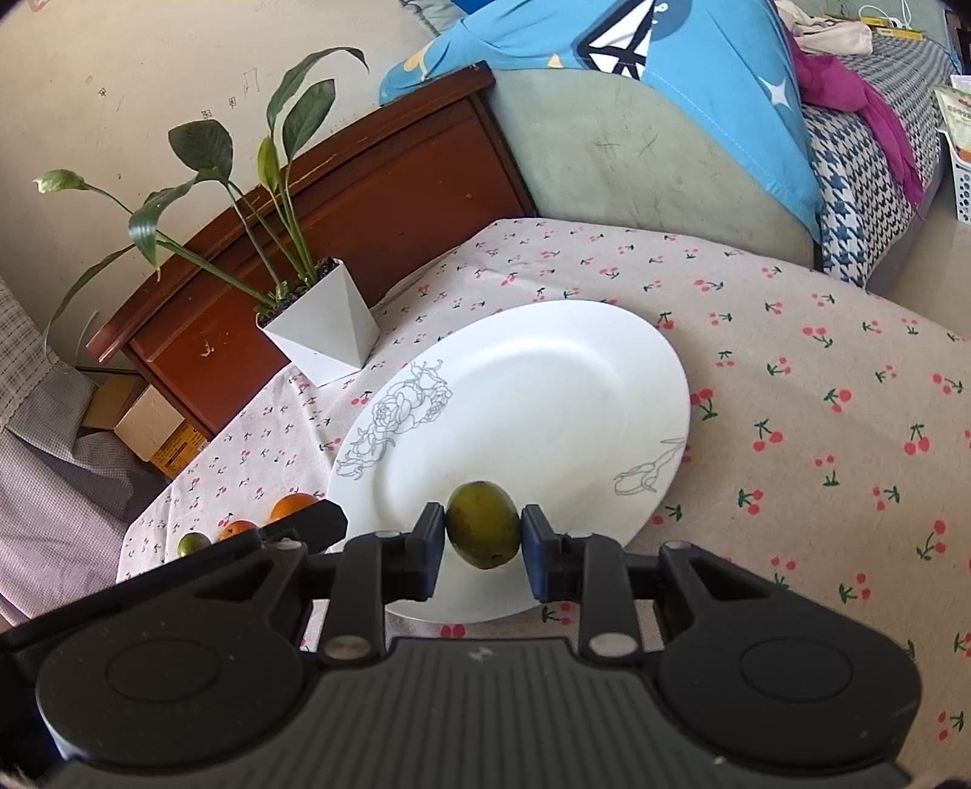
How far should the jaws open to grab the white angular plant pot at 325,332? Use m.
Something like 0.081 m.

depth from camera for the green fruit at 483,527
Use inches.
The green fruit at 483,527 sits about 5.3 in away.

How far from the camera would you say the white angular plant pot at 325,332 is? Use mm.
It's about 356 mm away.

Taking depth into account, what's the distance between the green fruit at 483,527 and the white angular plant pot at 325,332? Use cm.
Close to 27.4 cm.

